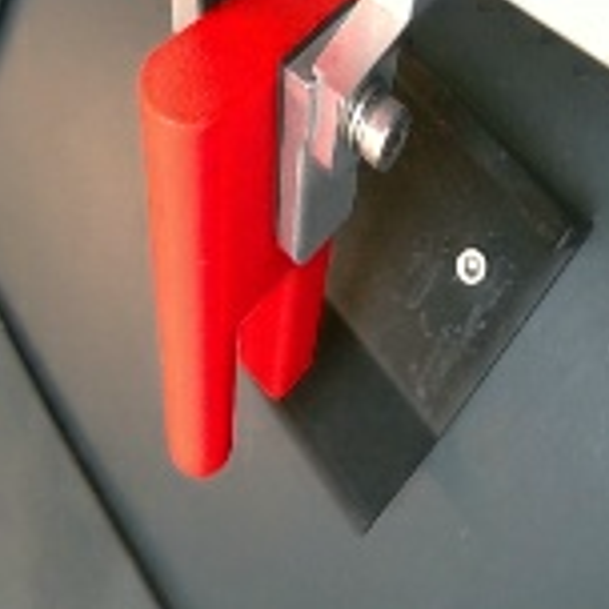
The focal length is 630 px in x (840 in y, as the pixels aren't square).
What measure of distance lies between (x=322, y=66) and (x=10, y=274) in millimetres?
301

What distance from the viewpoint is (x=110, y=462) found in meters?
0.326

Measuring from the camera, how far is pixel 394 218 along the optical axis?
24.2 centimetres

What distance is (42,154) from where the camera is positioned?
33.5 centimetres

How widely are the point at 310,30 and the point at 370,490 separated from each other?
0.142 meters

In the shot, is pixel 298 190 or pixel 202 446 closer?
pixel 298 190

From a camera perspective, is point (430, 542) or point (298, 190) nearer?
point (298, 190)

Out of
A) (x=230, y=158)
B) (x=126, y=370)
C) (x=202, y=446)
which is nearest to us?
(x=230, y=158)

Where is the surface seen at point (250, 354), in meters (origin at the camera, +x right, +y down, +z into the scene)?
(-0.017, 0.012, 0.197)

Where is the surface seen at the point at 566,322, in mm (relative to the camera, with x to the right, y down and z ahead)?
(90, 5, 225)

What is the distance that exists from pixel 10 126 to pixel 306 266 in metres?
0.254

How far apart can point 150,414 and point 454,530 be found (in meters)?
0.152

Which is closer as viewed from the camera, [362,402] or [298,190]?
[298,190]

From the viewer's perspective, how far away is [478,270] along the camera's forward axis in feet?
0.741

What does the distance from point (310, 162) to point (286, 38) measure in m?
0.019

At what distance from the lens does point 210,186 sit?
120 millimetres

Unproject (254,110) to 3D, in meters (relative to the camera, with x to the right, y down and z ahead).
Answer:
(-0.010, -0.027, 0.117)

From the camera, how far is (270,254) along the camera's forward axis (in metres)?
0.148

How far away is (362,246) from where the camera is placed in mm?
248

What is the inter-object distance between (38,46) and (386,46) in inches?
11.21

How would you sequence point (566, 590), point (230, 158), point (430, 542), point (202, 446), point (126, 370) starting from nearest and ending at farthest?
point (230, 158), point (202, 446), point (566, 590), point (430, 542), point (126, 370)

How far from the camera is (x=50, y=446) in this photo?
12.85 inches

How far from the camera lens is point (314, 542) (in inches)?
10.78
